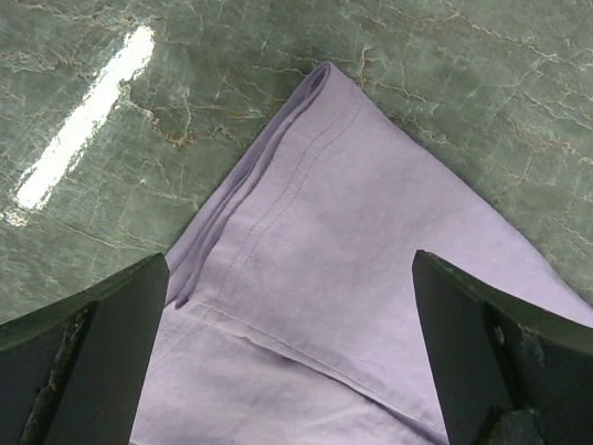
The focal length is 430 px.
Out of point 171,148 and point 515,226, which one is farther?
point 515,226

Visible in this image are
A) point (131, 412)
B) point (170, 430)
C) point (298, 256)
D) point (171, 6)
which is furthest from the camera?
point (170, 430)

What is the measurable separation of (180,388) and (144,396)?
2.1 centimetres

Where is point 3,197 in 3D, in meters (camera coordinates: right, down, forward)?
(-0.133, -0.011, 0.193)

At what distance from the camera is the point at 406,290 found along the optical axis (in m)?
0.261

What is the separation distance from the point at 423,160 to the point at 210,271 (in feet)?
0.418

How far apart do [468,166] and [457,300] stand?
15.1cm

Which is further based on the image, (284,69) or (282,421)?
(282,421)

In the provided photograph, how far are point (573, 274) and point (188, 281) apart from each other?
0.249m

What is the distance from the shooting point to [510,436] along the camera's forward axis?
3.33 inches

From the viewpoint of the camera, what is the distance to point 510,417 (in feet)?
0.276

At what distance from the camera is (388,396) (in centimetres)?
28.3

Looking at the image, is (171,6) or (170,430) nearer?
(171,6)

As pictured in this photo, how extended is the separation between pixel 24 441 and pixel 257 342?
0.600 ft

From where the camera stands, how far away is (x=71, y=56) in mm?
178

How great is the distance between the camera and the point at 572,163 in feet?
0.837

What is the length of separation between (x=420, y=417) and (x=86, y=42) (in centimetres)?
29.4

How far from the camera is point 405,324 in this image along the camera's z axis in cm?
26.8

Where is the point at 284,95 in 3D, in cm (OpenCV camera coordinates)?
(-0.6, -6.0, 20.4)

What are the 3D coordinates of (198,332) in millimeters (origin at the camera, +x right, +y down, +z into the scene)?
(-54, 61, 240)

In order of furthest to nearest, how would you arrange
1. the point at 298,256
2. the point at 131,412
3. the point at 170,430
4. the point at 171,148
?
the point at 170,430, the point at 298,256, the point at 171,148, the point at 131,412

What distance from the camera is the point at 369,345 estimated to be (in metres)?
0.267

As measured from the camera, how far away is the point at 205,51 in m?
0.189
